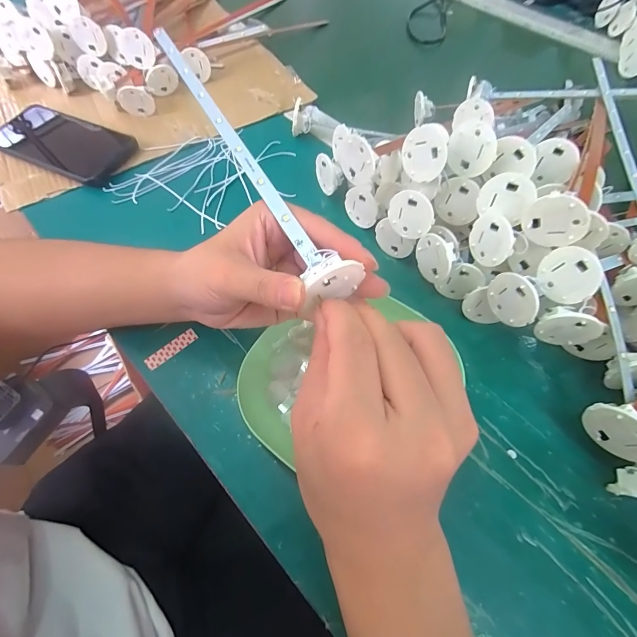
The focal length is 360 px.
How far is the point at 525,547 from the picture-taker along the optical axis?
0.225 meters

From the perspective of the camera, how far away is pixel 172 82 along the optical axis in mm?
447

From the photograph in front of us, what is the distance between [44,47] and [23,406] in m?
0.423

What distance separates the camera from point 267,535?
0.228 m

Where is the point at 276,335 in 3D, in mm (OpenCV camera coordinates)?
(-33, 13, 280)

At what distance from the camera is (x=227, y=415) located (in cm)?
26.7

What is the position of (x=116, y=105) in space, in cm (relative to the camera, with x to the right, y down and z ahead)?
(-24.6, -26.0, 43.3)

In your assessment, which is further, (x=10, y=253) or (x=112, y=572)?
(x=112, y=572)

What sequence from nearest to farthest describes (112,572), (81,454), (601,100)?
(112,572) → (601,100) → (81,454)

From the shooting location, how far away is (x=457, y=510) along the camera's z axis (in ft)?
0.784

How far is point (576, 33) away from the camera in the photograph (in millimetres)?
559

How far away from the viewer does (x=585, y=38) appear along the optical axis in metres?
0.552

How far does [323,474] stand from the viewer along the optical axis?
0.130 meters

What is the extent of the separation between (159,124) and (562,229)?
0.448 meters

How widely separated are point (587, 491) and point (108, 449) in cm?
49.9

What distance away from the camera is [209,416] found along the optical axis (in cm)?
26.6

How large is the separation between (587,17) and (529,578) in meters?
0.792

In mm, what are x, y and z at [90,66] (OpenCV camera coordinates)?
(-283, -312, 441)

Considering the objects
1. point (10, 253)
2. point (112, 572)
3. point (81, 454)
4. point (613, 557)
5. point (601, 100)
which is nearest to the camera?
point (613, 557)

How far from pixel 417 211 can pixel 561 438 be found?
197 millimetres

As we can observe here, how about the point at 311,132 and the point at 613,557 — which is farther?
the point at 311,132

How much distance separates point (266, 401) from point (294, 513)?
7.7 centimetres

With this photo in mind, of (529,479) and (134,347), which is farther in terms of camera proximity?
(134,347)
